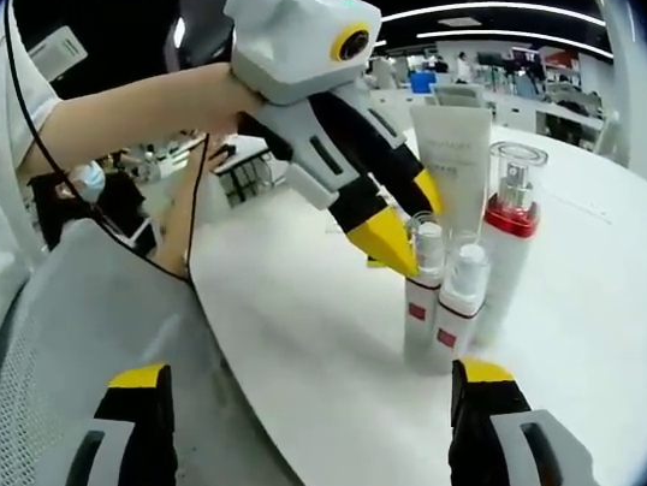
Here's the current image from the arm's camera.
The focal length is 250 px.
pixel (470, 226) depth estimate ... 167 mm
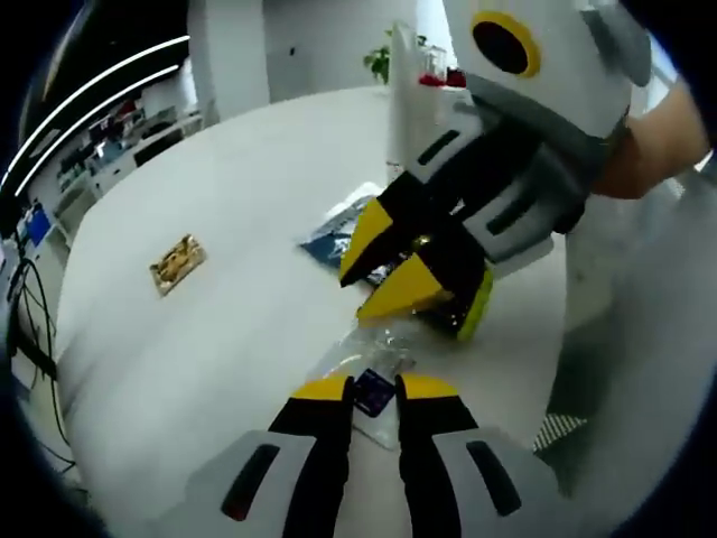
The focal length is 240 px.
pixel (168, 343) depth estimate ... 132 mm
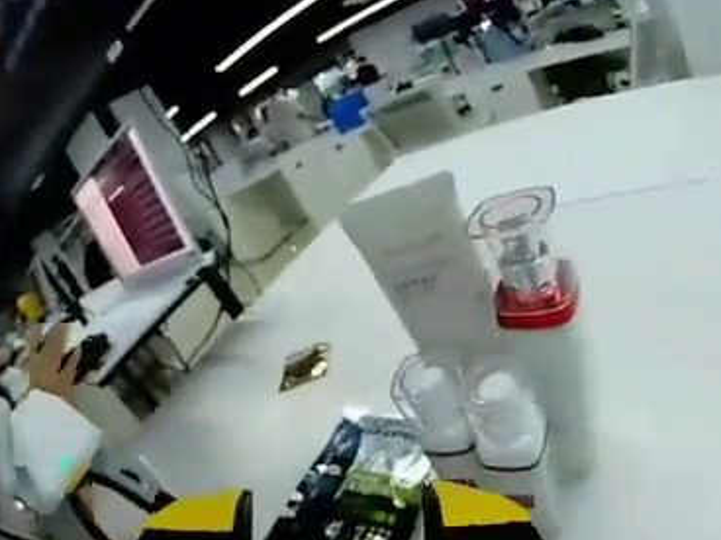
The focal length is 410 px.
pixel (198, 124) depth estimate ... 4924 mm
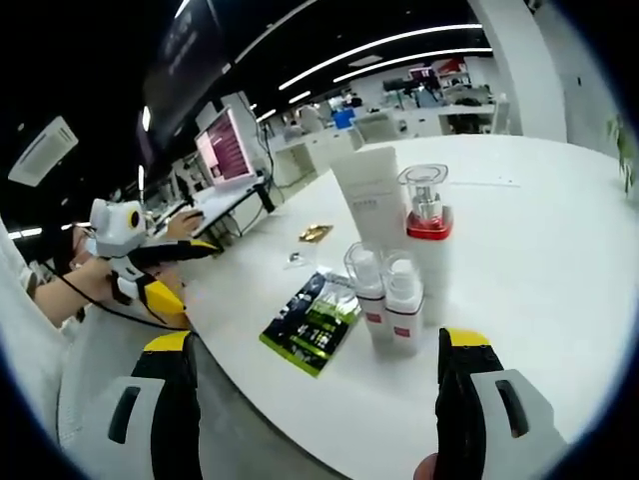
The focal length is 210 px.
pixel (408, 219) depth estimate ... 163 mm
